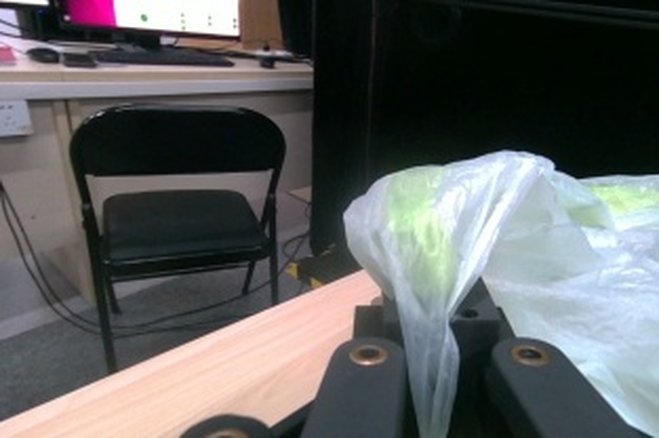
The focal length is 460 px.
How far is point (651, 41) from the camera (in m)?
1.099
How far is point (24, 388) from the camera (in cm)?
121.0
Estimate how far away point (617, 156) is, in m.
1.209
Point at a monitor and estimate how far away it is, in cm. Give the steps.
Pixel: (142, 20)
Endpoints: (62, 24), (238, 24)
Size in pixels = 238 - 62 = 176 px
Physical size ≈ 60.6 cm
Depth = focal length * physical size / size in pixels = 460 * 60.6 / 176 = 158.4 cm
